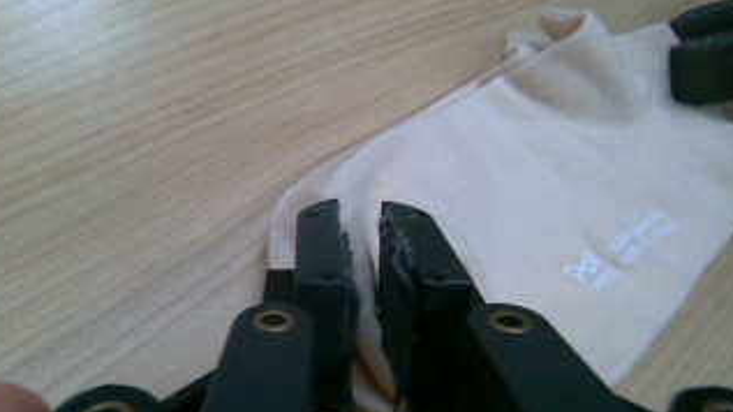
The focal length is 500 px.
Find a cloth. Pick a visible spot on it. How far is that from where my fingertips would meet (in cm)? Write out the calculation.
Where the fingertips would meet: at (352, 269), depth ≈ 11.4 cm
Cloth: at (586, 184), depth ≈ 15.1 cm
Forward = object depth - fingertip depth = 15.1 - 11.4 = 3.7 cm
Right of the fingertips ≈ 7.4 cm
Down from the fingertips ≈ -2.3 cm
Distance = √(forward² + right² + down²) = √(3.7² + 7.4² + (-2.3)²) = 8.6 cm
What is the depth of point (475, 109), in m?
0.157
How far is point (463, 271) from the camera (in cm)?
7.8
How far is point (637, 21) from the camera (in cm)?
21.3
